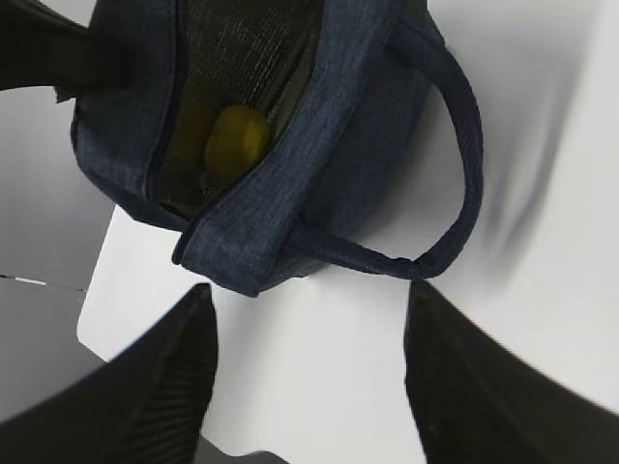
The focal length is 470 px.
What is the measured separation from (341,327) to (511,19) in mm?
259

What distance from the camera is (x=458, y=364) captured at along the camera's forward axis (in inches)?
3.22

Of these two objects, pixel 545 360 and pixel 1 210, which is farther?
pixel 1 210

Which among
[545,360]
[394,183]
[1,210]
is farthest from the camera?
[1,210]

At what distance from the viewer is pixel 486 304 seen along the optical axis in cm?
29.6

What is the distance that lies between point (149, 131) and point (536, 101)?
242mm

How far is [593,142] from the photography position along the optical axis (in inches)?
10.95

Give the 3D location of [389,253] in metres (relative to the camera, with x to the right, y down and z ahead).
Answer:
(0.059, 0.030, 0.362)

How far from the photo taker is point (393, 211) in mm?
371

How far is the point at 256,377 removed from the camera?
42.2 centimetres

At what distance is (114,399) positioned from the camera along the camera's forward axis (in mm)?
70

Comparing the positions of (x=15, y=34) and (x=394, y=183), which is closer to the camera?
(x=15, y=34)

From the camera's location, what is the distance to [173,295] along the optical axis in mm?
532

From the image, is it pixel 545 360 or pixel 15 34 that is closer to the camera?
pixel 15 34

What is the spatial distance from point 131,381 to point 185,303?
0.095ft

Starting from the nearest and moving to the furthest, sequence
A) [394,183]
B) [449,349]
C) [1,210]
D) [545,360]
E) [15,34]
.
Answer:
[449,349], [15,34], [545,360], [394,183], [1,210]

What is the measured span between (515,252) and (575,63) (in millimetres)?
126

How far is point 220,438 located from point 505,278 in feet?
0.975

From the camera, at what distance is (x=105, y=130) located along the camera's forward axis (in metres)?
0.224

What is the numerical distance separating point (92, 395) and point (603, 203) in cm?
27.6

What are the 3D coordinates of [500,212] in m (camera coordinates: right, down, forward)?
(0.121, -0.002, 0.306)

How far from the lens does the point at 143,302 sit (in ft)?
1.884

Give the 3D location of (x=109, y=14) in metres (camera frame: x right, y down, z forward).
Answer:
(-0.087, -0.086, 0.206)
